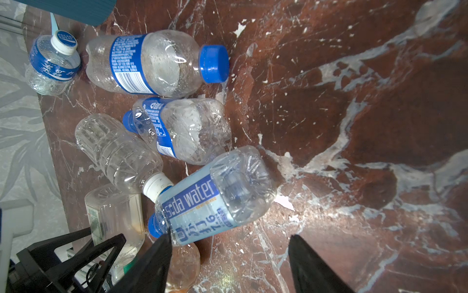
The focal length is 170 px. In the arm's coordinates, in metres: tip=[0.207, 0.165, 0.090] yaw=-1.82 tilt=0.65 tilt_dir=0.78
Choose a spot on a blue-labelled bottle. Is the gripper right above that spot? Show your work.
Blue-labelled bottle: pixel (226, 194)
Where the gripper would land: (247, 218)
Error right in the image ≈ -0.014 m
Error up in the image ≈ 0.015 m
Image right, in the arm's axes = (cos(yaw), sin(yaw)) = (cos(-1.82), sin(-1.82)) = (-0.247, -0.969)
Image up, in the arm's axes = (-sin(yaw), cos(yaw)) = (0.969, -0.247)
Move = error right * image right + error up * image up = -0.014 * (-0.247, -0.969) + 0.015 * (0.969, -0.247) = (0.018, 0.010) m
Target = tip + move = (0.207, 0.165) + (0.018, 0.010) = (0.225, 0.175) m
Length of the move = sqrt(0.018^2 + 0.010^2) = 0.021 m
Lined up (within 0.02 m)? 0.021 >= 0.02, so no
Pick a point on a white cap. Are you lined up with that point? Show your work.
White cap: pixel (158, 182)
Where the gripper would land: (247, 218)
Error right in the image ≈ -0.122 m
Error up in the image ≈ -0.002 m
Image right, in the arm's axes = (cos(yaw), sin(yaw)) = (cos(-1.82), sin(-1.82)) = (-0.247, -0.969)
Image up, in the arm's axes = (-sin(yaw), cos(yaw)) = (0.969, -0.247)
Move = error right * image right + error up * image up = -0.122 * (-0.247, -0.969) + (-0.002) * (0.969, -0.247) = (0.028, 0.119) m
Target = tip + move = (0.207, 0.165) + (0.028, 0.119) = (0.235, 0.284) m
Length of the move = sqrt(0.028^2 + 0.119^2) = 0.122 m
Lined up (within 0.02 m)? 0.122 >= 0.02, so no
